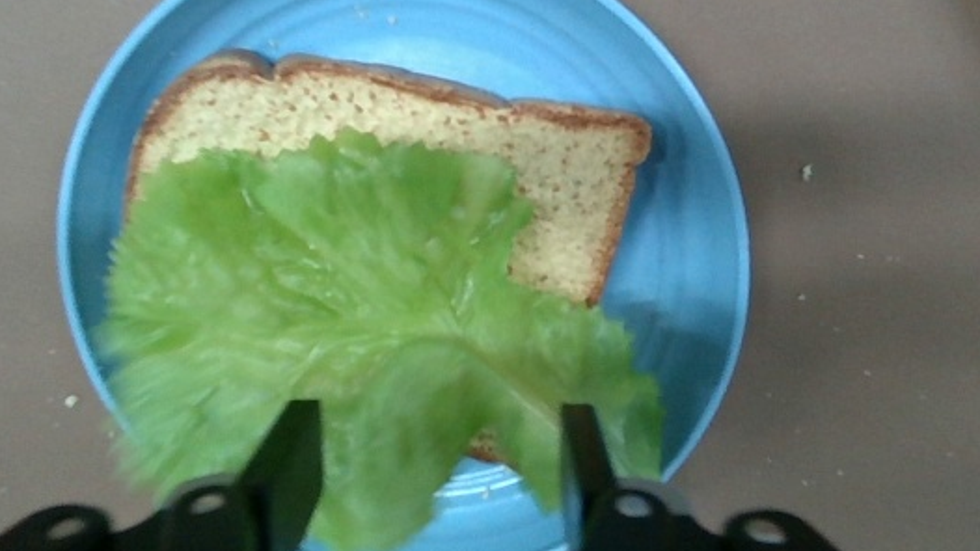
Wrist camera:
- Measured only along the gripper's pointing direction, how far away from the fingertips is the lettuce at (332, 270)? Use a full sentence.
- Along the tool axis, the lettuce at (332, 270) sits beyond the tool tip by 2 centimeters.
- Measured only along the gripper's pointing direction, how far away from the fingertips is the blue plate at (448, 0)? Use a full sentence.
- Along the tool axis, the blue plate at (448, 0) sits beyond the tool tip by 5 centimeters.
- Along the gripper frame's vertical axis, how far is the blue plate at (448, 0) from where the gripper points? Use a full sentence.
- The up/down move of the end effector in its own frame that lines it up with the blue plate at (448, 0) is 10 centimeters up.
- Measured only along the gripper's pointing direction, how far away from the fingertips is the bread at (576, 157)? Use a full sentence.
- Along the tool axis, the bread at (576, 157) sits beyond the tool tip by 4 centimeters.
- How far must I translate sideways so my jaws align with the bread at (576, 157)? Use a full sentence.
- Centering the tool tip on the bread at (576, 157) calls for a sideways translation of 3 centimeters to the right.
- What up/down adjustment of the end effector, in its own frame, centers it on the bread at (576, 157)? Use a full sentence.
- The gripper's vertical error to the bread at (576, 157), expressed in its own frame, is 6 centimeters up.
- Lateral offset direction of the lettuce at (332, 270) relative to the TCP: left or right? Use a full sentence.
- Compared with the jaws, the lettuce at (332, 270) is off to the left.
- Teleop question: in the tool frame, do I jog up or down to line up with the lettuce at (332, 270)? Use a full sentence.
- In the end effector's frame, pointing straight at the lettuce at (332, 270) requires the gripper to move up.
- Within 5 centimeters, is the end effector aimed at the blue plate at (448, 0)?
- no
